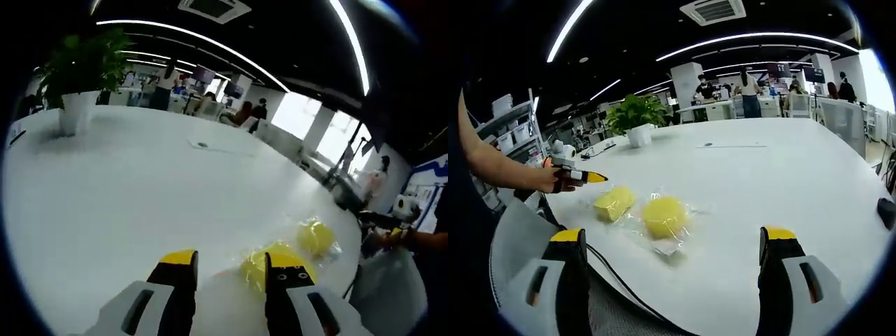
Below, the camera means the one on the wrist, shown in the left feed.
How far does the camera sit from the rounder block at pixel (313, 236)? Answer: ~0.228 meters
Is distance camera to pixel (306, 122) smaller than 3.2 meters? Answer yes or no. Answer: No
